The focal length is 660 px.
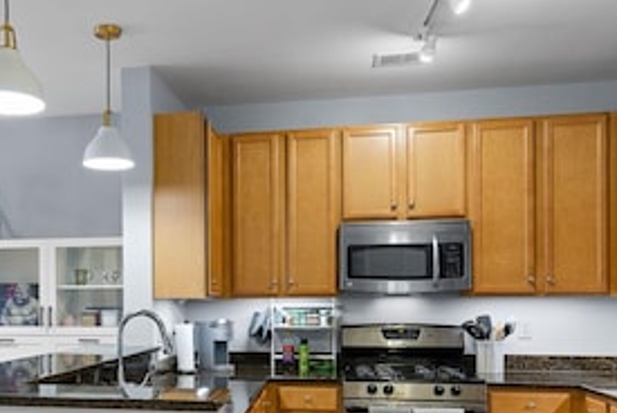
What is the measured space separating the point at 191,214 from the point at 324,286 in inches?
40.8

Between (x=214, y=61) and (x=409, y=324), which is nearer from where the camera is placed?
(x=214, y=61)

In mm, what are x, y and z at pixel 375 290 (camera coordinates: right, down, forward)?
(385, 531, 4133)

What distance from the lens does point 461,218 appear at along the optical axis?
4224mm

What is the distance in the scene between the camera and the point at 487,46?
3.75m

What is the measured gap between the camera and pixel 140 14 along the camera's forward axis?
3058 mm

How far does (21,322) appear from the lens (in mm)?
4277

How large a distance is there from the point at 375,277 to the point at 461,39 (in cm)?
142

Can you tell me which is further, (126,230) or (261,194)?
(261,194)

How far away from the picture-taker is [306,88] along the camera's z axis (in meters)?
4.32

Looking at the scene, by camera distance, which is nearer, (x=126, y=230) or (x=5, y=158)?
(x=126, y=230)

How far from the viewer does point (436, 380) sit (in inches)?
150

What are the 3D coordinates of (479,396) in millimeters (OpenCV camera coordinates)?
(906, 1054, 3736)

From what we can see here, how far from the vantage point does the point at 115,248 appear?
14.3ft

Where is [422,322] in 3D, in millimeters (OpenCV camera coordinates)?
(711, 768, 4415)

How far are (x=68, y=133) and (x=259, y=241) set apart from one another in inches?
68.2

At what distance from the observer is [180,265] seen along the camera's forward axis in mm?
3605

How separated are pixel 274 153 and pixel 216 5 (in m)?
1.41

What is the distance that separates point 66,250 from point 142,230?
3.41 ft

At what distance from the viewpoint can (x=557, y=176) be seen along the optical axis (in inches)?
167

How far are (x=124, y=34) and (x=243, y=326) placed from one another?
210 cm
